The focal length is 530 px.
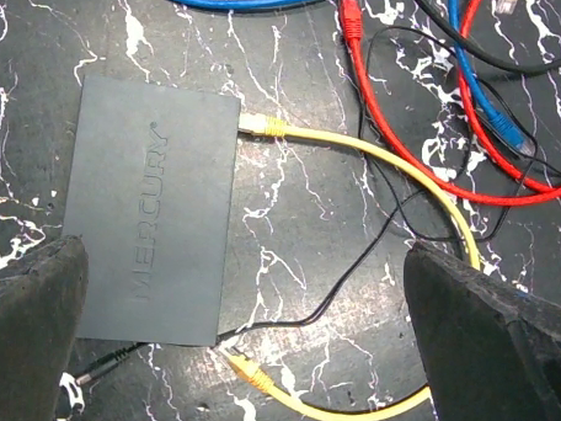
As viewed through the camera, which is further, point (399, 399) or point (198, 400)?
point (399, 399)

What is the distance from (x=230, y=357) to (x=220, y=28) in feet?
0.732

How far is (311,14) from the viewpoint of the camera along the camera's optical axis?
38.6cm

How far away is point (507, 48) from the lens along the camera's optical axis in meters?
0.428

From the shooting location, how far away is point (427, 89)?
1.335ft

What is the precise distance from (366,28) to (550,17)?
0.167 m

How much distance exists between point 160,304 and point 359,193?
16.0cm

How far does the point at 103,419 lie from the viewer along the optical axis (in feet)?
1.087

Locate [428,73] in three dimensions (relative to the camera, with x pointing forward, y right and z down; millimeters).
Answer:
(408, 113, -105)

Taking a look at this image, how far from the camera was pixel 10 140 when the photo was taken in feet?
1.071

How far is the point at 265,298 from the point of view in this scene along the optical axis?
1.192 feet

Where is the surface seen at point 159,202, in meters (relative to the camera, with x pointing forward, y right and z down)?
(0.324, -0.075, -0.005)

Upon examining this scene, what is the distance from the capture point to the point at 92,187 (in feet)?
1.029

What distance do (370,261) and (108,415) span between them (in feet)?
0.661

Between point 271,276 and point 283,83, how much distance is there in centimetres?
13.6

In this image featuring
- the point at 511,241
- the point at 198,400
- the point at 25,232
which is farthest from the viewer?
the point at 511,241

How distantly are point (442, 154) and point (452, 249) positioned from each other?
71mm

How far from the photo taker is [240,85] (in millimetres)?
368

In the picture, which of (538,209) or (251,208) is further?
(538,209)

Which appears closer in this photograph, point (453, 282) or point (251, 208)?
point (453, 282)

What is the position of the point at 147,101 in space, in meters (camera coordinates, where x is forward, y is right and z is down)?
(0.326, -0.083, -0.068)

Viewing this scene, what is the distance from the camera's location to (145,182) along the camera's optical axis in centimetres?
32.2

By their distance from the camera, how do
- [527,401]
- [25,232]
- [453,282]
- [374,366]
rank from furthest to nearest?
[374,366] → [25,232] → [453,282] → [527,401]
